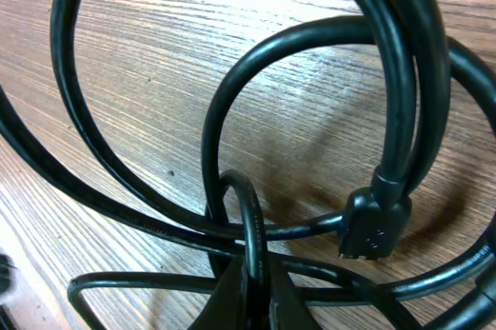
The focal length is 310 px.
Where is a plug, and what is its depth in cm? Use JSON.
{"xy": [376, 215], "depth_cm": 8.0}
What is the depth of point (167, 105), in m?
0.156
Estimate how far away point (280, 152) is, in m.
0.122
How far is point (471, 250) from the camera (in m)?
0.081
